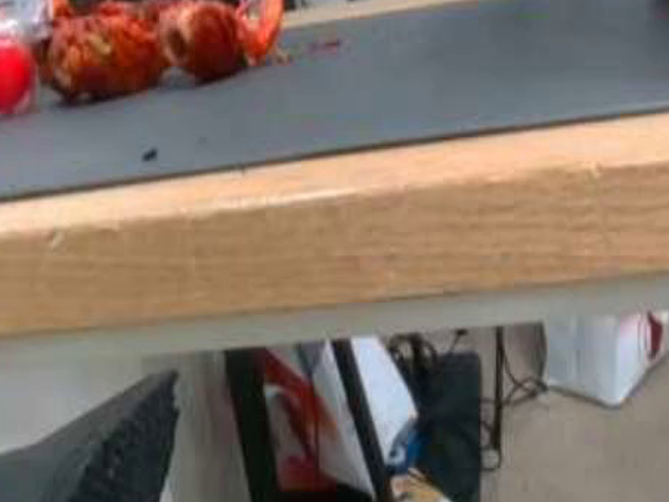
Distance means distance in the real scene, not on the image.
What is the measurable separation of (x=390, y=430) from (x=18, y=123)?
105.1 centimetres

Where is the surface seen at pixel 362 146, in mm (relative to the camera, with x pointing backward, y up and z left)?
(-196, 20, -8)

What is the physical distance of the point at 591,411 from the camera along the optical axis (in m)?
1.532

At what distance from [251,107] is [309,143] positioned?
0.079 meters

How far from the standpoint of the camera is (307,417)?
1302 millimetres

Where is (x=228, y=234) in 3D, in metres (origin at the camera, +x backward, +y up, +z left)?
(-0.176, 0.002, 0.025)

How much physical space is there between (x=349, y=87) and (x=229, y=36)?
106mm

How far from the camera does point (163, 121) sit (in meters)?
0.282

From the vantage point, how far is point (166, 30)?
35.3 centimetres

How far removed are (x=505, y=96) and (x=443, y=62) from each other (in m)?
0.087

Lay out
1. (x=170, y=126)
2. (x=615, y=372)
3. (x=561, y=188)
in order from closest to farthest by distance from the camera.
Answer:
(x=561, y=188) < (x=170, y=126) < (x=615, y=372)

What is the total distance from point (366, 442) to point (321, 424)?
6.64 inches

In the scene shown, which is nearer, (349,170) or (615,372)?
(349,170)

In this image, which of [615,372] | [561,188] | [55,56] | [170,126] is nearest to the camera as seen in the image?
[561,188]

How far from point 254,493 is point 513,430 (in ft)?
1.993

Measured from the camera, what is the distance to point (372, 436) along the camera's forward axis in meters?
1.152

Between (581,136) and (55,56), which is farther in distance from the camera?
(55,56)

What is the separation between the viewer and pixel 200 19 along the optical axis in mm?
351

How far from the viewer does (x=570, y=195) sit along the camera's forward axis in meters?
0.156

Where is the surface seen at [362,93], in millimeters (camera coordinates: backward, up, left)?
(-270, 42, -11)

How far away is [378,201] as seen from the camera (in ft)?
0.547

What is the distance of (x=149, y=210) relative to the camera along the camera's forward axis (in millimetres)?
181

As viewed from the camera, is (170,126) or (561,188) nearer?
(561,188)
